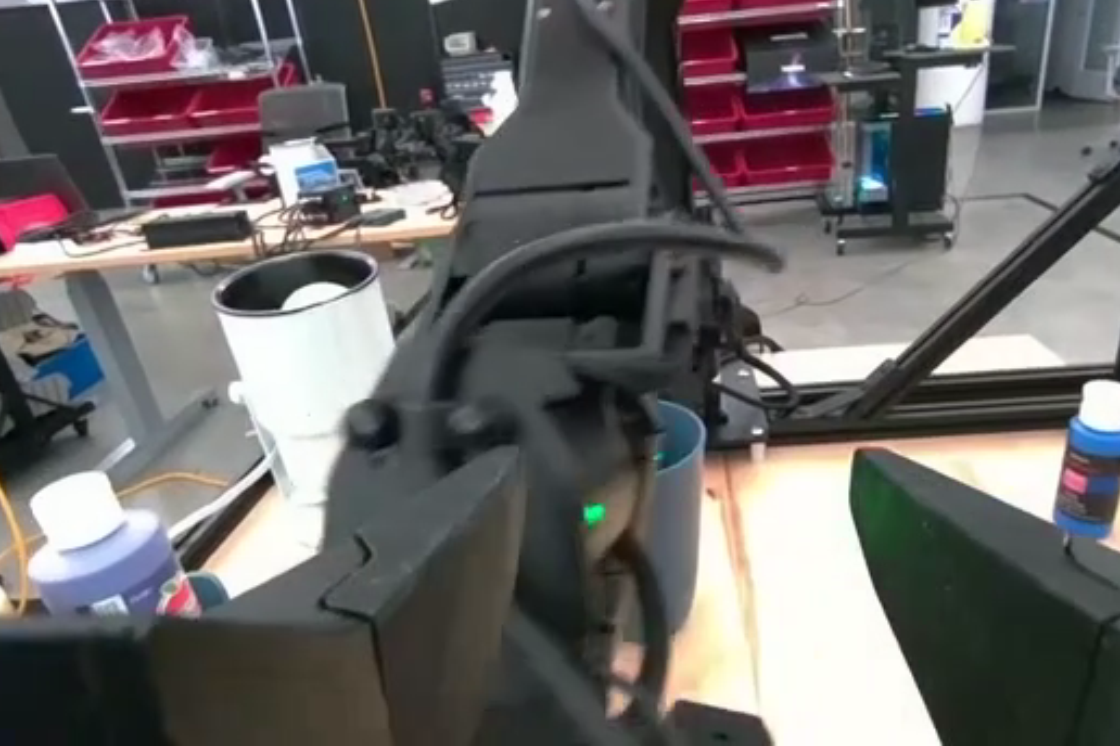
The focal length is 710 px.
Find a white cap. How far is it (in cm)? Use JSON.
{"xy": [74, 506], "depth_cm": 29.3}
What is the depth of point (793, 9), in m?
3.63
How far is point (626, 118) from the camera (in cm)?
24.2
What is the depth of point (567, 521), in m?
0.15
